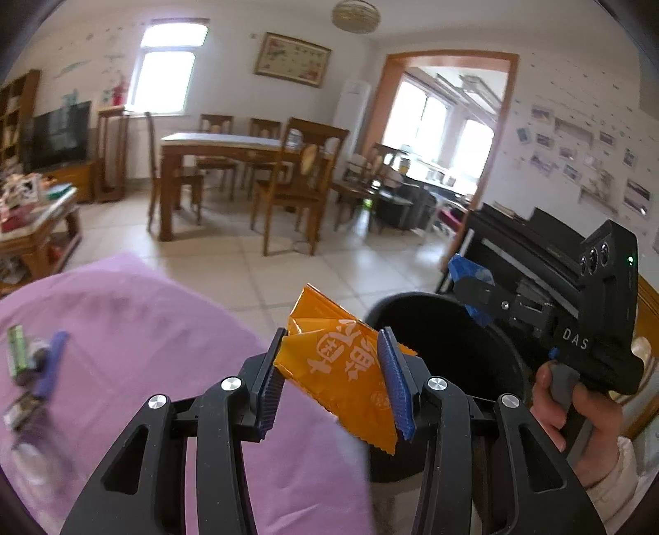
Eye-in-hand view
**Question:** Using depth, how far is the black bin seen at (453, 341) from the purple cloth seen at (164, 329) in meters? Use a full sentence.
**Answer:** The distance separating the black bin seen at (453, 341) and the purple cloth seen at (164, 329) is roughly 0.45 m.

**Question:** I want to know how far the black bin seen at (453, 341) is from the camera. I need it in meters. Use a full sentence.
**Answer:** From the lens, the black bin seen at (453, 341) is about 0.42 m away.

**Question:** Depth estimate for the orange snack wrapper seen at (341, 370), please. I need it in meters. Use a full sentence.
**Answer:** The camera depth at the orange snack wrapper seen at (341, 370) is 0.10 m.

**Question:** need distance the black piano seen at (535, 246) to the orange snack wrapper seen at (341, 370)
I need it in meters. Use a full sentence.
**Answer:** A straight line from the black piano seen at (535, 246) to the orange snack wrapper seen at (341, 370) would be 1.75 m long.

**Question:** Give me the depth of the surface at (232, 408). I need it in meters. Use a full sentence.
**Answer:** Measured from the camera, the surface at (232, 408) is 0.07 m away.

